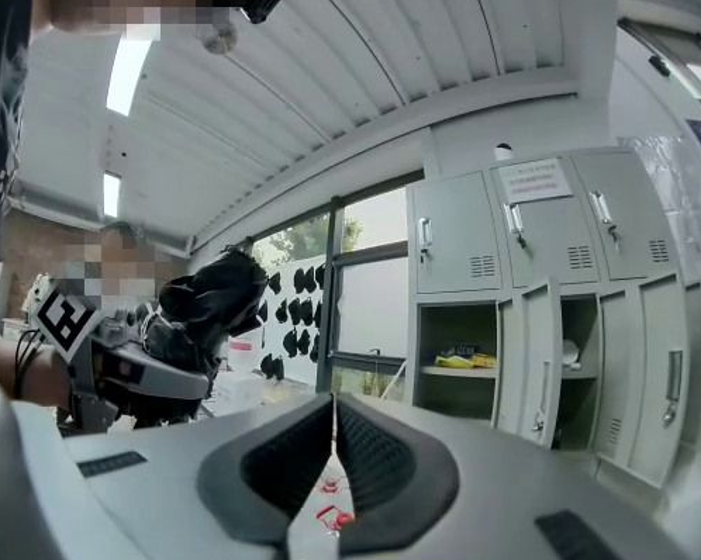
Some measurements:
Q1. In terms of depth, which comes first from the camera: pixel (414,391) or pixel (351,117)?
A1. pixel (414,391)

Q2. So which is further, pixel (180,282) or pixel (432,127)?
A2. pixel (432,127)

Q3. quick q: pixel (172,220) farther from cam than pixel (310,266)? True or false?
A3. true

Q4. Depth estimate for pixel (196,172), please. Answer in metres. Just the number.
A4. 1.97

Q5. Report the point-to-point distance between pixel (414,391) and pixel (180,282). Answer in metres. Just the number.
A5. 0.70

